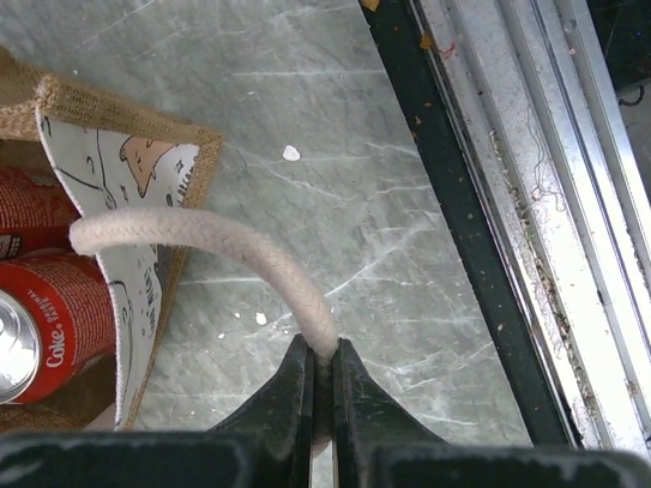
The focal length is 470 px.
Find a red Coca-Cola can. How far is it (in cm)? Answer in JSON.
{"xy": [30, 318], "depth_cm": 19.2}
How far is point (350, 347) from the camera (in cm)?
13.0
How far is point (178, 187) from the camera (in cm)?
27.5
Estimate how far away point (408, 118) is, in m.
0.300
